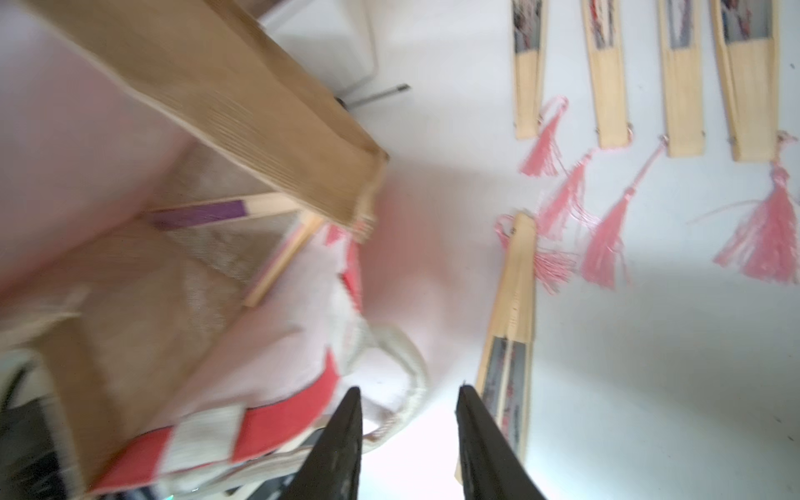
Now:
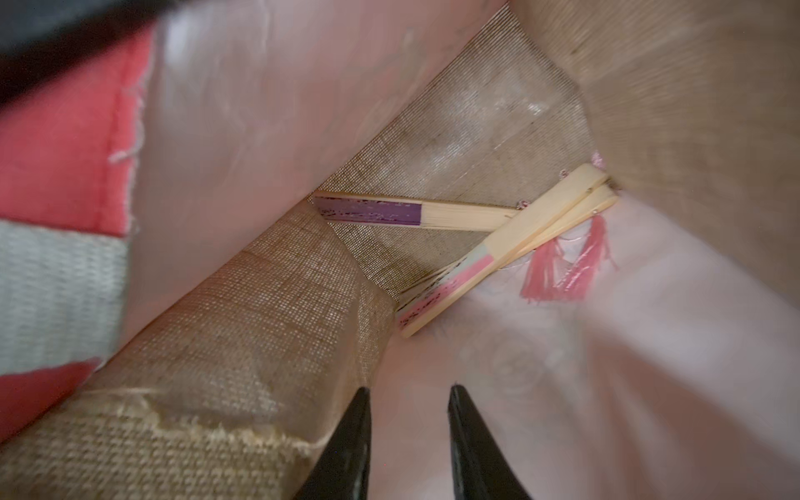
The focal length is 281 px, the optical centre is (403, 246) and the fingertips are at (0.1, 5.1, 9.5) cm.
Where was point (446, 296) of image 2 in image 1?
[270, 274]
